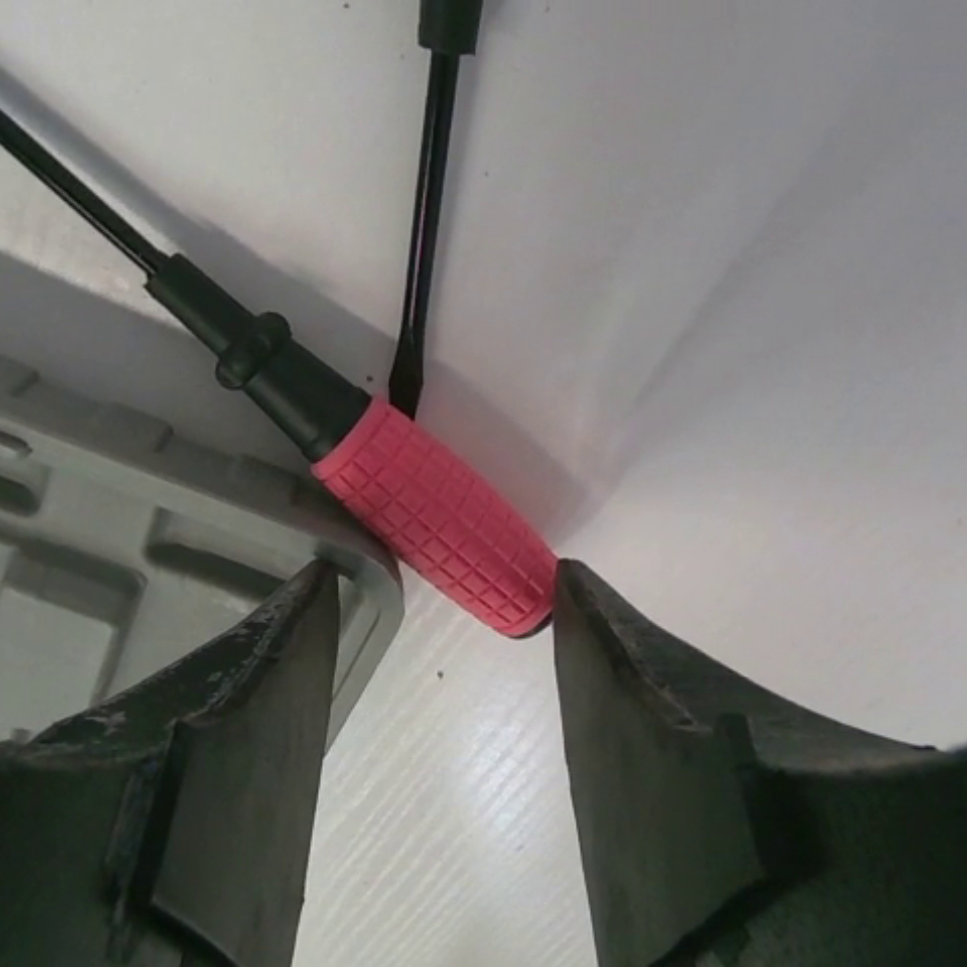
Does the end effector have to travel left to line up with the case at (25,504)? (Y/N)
Y
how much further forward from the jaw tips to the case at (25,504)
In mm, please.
18 millimeters
